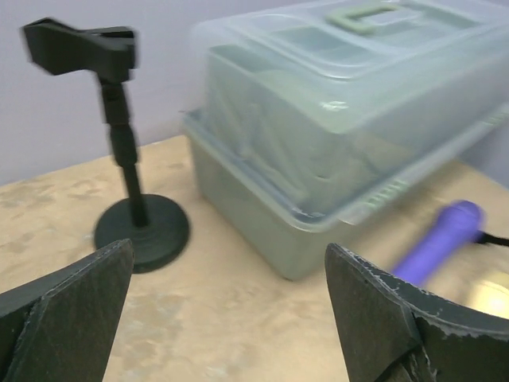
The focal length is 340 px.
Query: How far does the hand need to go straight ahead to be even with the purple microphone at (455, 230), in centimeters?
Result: 14.6 centimeters
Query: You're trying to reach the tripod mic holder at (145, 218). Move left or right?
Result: left
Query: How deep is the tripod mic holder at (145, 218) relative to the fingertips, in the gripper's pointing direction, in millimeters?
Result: 155 millimeters
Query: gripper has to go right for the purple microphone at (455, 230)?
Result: yes
